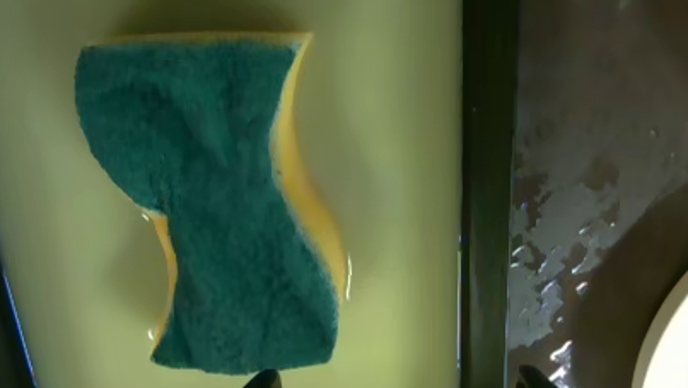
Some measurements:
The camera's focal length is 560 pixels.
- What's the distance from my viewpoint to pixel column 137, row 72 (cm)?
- about 16.7 centimeters
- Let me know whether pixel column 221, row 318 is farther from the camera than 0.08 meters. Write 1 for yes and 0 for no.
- 1
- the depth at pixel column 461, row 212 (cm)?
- about 21.8 centimeters
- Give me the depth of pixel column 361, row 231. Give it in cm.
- about 21.9 centimeters
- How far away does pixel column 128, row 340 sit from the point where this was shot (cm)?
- about 22.7 centimeters
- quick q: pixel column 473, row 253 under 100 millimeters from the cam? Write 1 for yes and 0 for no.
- 0
